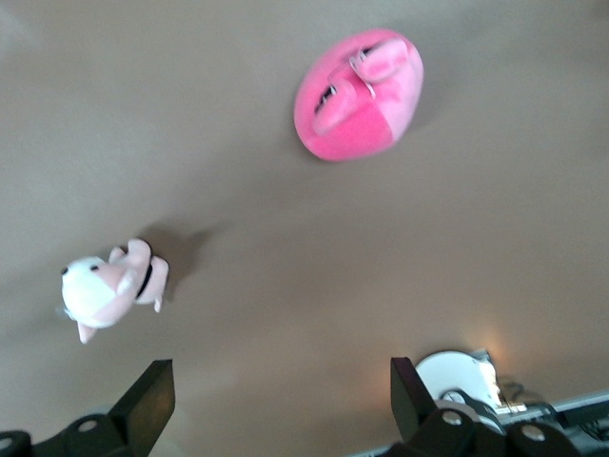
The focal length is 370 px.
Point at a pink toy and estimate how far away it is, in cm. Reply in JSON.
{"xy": [358, 95], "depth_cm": 42.6}
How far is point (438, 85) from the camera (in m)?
0.554
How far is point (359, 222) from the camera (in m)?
0.653
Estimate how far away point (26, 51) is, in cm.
57.7
